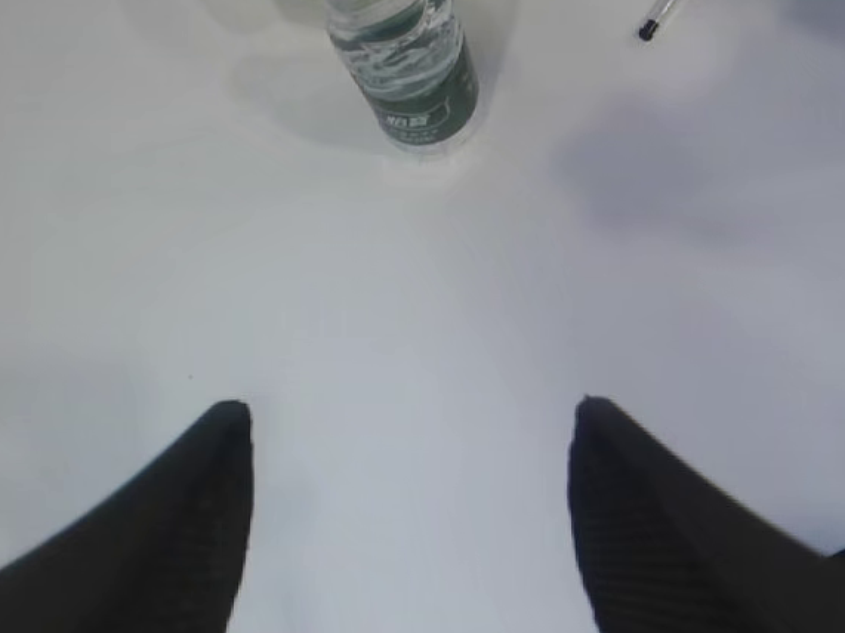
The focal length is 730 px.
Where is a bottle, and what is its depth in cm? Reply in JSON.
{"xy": [397, 34], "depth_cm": 30.9}
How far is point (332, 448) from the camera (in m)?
0.40
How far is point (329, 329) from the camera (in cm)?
41.4
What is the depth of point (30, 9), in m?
0.53
